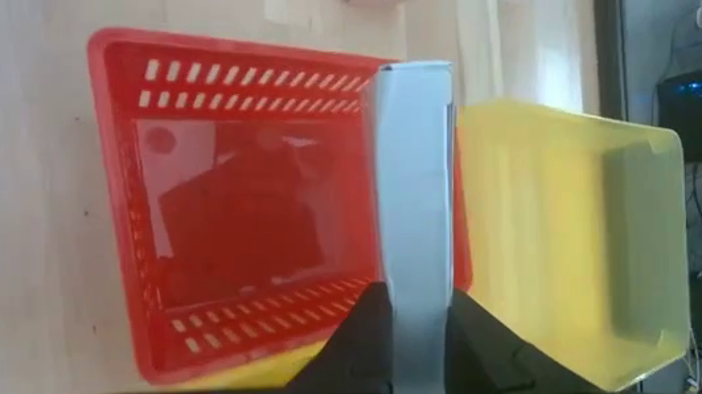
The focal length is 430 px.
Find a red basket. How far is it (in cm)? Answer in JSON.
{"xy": [237, 163], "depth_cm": 20.7}
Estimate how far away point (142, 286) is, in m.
0.14
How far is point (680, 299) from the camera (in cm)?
36.9
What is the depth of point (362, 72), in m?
0.19
